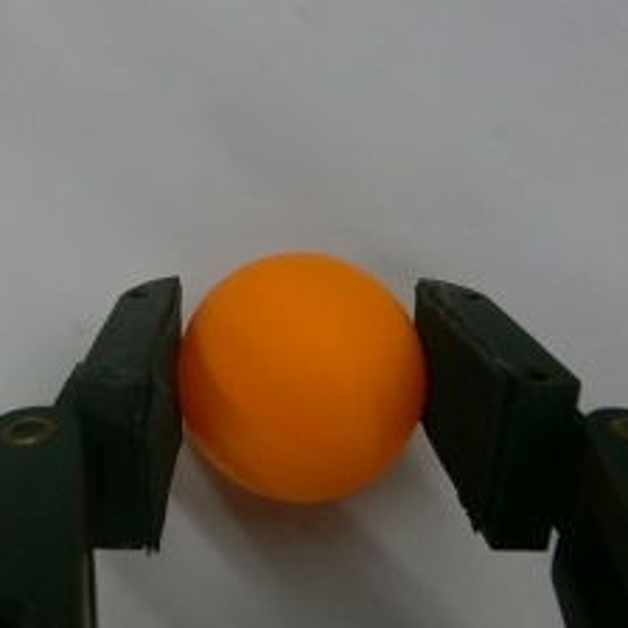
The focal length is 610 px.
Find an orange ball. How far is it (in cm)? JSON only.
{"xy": [301, 377], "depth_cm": 7.3}
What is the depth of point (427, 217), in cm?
13.5
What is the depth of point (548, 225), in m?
0.14
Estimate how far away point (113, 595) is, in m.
0.10
